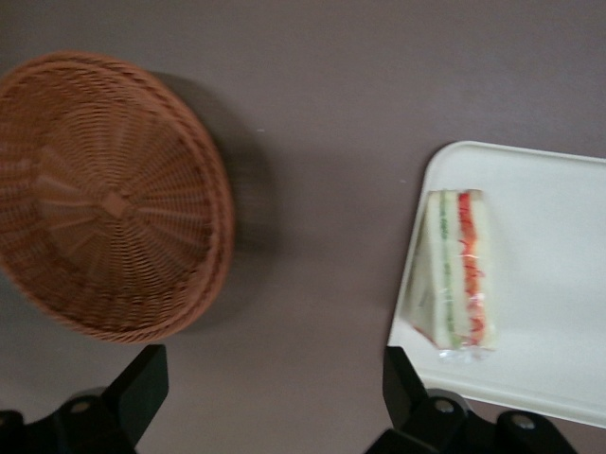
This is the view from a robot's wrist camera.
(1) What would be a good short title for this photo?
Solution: Wicker basket and wrapped sandwich
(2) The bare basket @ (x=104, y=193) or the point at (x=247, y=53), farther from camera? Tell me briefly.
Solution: The bare basket @ (x=104, y=193) is further away.
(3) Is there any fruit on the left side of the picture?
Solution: No, no fruit there.
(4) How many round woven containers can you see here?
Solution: There is one round woven container.
